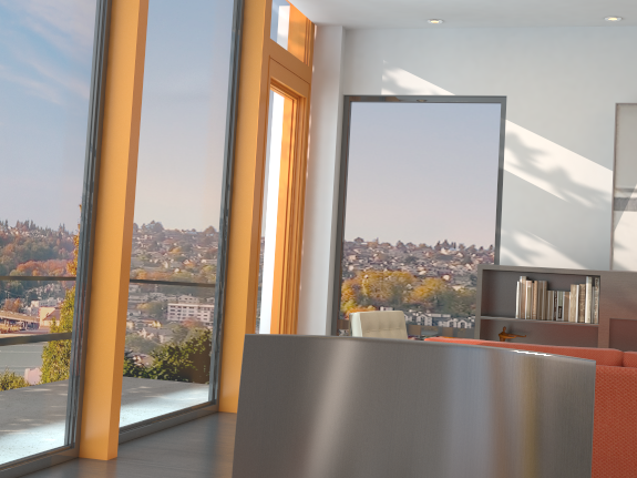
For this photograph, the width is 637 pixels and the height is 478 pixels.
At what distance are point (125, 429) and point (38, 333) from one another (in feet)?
3.82

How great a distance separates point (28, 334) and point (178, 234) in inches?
68.9

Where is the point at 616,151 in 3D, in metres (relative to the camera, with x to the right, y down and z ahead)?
(2.33, -0.68, 7.62)

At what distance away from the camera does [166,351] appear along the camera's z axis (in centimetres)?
630

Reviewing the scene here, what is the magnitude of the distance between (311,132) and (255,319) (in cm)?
191

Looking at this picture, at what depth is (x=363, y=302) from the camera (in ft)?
27.6

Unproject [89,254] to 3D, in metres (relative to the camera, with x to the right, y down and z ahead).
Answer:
(-1.22, 0.08, 5.24)

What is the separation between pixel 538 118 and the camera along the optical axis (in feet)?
26.2

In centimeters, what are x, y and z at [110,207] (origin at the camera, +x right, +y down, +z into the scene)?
(-111, -17, 527)

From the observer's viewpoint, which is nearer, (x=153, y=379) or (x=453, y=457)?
(x=453, y=457)

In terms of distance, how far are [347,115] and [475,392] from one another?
724 cm

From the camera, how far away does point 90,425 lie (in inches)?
207

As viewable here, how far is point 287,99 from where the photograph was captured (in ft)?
26.6

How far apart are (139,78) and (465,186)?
3.67m

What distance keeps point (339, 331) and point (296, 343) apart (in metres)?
7.09

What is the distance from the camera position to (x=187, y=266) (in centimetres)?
655

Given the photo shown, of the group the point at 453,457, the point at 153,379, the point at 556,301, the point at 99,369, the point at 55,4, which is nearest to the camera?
the point at 453,457

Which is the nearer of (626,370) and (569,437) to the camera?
(569,437)

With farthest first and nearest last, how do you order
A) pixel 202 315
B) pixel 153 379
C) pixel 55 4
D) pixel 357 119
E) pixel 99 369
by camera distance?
1. pixel 357 119
2. pixel 202 315
3. pixel 153 379
4. pixel 99 369
5. pixel 55 4

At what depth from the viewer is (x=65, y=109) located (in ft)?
16.4

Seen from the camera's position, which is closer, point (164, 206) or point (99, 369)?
point (99, 369)

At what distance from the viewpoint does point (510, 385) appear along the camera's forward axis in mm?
1354

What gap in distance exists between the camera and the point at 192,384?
672 cm
